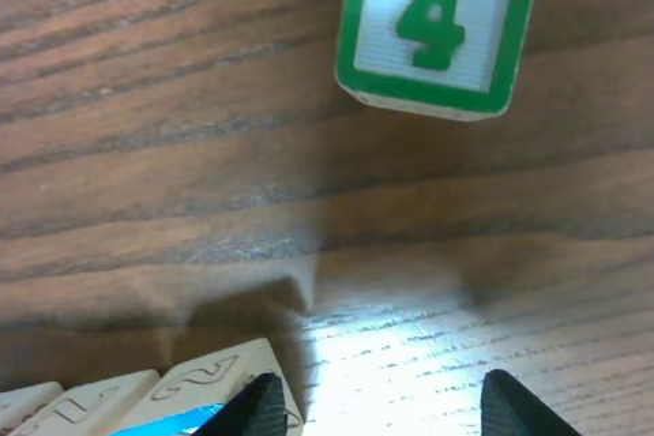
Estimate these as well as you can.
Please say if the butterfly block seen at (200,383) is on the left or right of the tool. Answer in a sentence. That's left.
